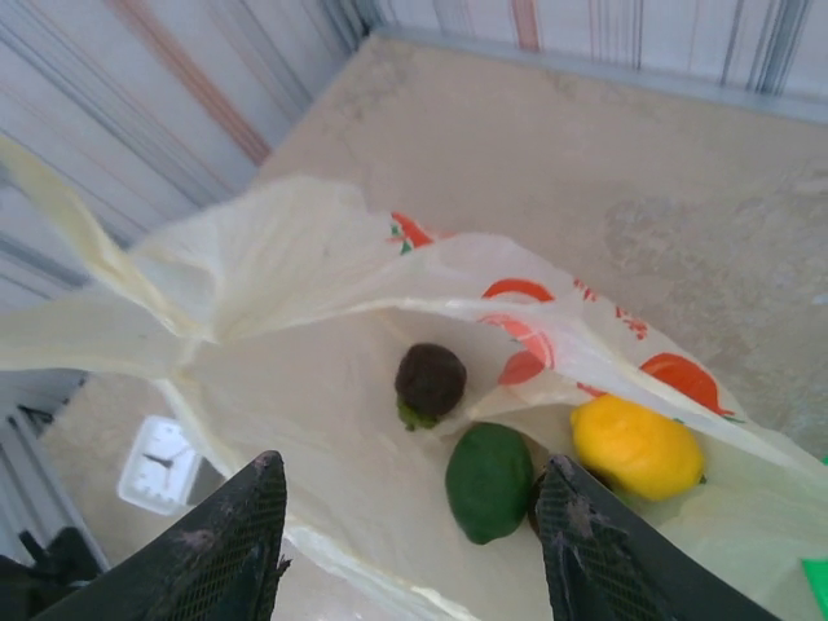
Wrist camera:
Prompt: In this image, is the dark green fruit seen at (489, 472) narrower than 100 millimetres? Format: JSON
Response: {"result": true}

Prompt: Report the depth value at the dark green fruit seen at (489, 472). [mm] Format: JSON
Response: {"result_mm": 357}

